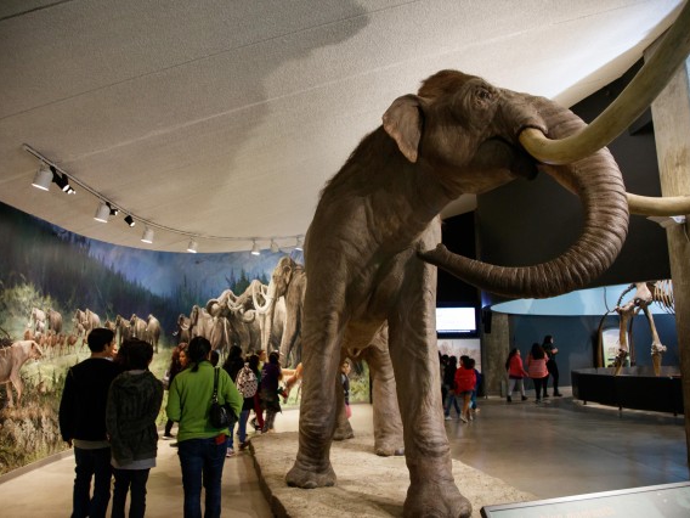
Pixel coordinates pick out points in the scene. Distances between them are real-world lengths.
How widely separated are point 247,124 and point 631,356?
39.8ft

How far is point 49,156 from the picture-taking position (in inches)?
193

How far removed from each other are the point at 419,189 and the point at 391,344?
975 millimetres

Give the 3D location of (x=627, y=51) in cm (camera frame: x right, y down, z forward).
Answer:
(343, -251, 636)

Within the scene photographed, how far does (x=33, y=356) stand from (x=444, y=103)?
620cm

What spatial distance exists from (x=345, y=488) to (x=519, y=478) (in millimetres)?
2203

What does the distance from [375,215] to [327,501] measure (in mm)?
1665

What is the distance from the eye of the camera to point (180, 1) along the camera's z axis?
3.13 metres

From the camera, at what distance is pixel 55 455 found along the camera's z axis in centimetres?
692

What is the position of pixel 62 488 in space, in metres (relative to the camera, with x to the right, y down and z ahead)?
(-2.90, 2.35, 5.38)

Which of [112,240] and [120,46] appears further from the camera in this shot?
[112,240]

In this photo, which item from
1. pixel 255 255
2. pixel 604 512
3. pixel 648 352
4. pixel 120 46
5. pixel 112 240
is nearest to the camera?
pixel 604 512

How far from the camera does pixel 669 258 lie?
19.4 feet

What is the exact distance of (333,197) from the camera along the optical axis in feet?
10.4

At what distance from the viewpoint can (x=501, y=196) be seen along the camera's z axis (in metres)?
9.80

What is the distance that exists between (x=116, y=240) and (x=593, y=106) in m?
7.93

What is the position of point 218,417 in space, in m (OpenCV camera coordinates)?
(-0.74, 0.92, 3.05)

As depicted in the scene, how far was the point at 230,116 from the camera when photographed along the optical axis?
15.9 feet

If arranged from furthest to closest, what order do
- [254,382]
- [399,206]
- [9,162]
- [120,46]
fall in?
[254,382] > [9,162] > [120,46] > [399,206]

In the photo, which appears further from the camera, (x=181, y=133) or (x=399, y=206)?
(x=181, y=133)

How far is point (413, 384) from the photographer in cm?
299

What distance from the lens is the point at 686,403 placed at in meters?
5.55

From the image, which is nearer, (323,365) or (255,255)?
(323,365)
